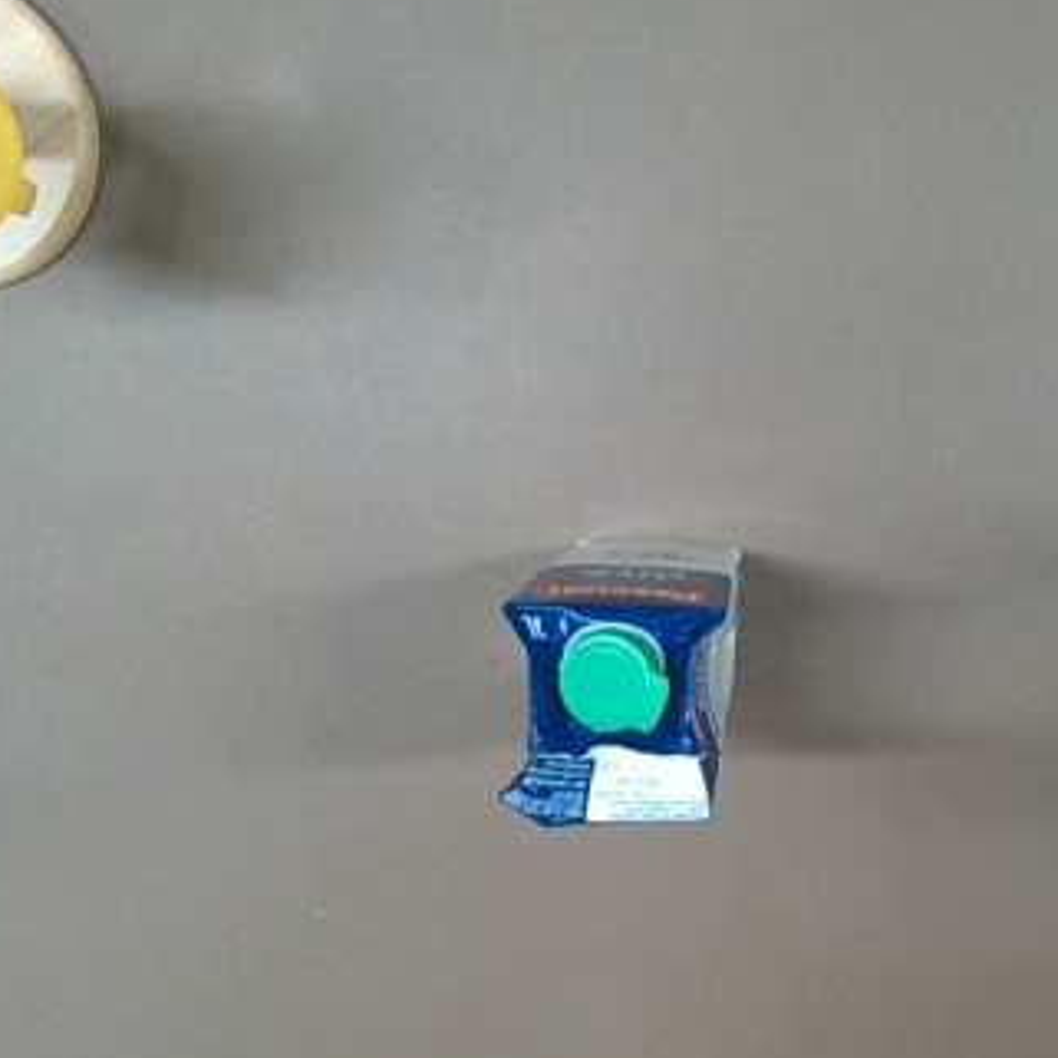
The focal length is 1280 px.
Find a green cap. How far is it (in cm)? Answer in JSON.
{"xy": [611, 677], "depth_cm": 39.5}
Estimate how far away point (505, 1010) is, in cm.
63.8
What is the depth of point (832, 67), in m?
0.54
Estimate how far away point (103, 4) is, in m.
0.54
